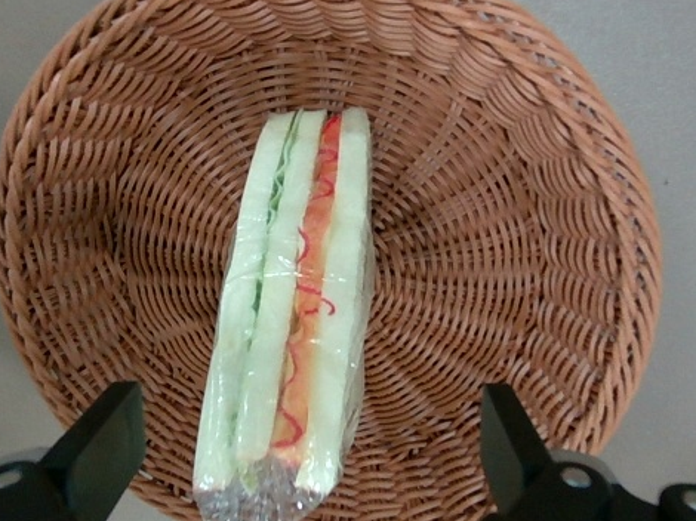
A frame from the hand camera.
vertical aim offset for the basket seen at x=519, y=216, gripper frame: 3.0 centimeters up
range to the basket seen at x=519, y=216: 26.9 centimeters
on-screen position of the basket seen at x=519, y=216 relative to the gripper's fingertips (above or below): above
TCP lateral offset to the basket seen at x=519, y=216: 8.8 centimeters to the right
